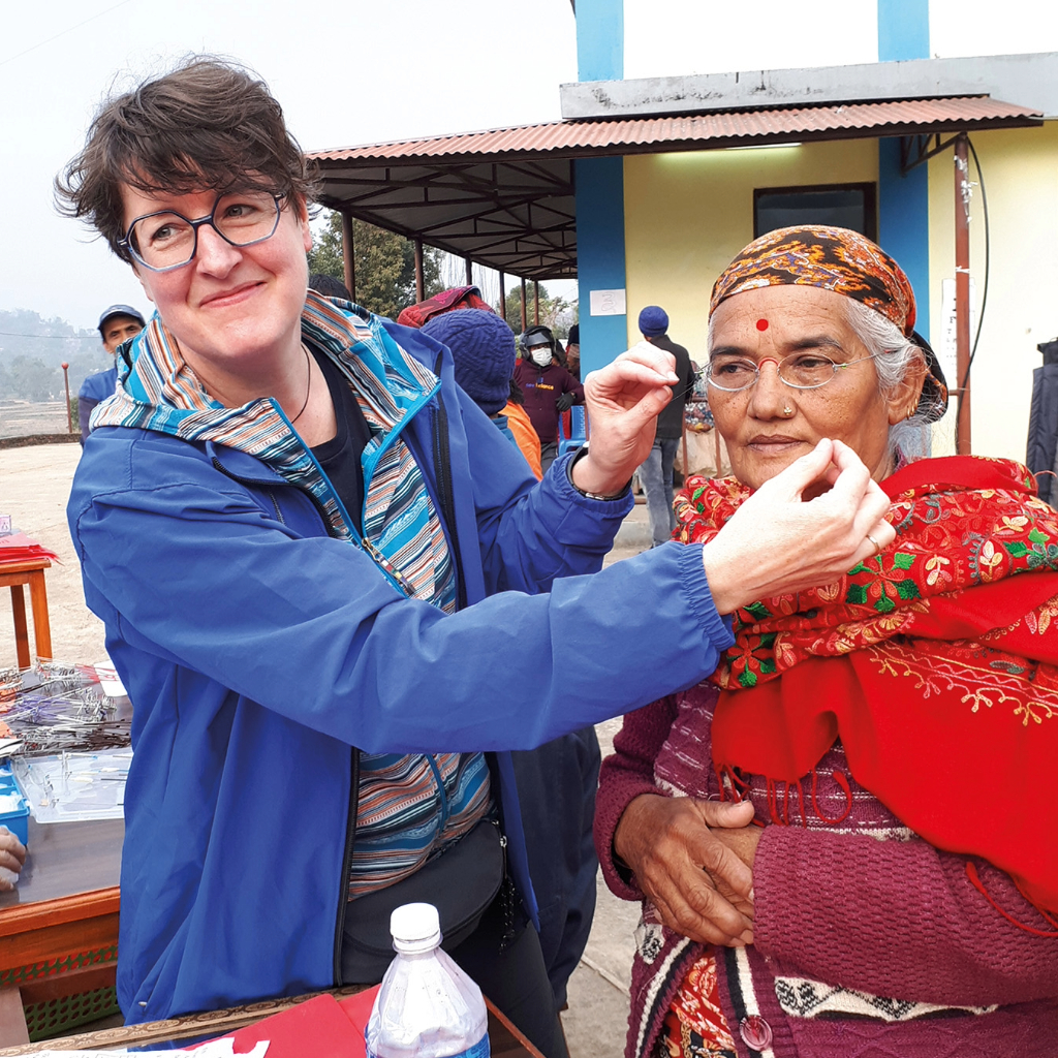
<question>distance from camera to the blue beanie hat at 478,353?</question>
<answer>3.93 m.</answer>
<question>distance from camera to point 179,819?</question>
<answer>2.07 m.</answer>
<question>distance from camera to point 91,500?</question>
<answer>2.01 m.</answer>
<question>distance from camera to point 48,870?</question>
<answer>2.67 m.</answer>
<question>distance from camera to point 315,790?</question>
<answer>2.07 m.</answer>
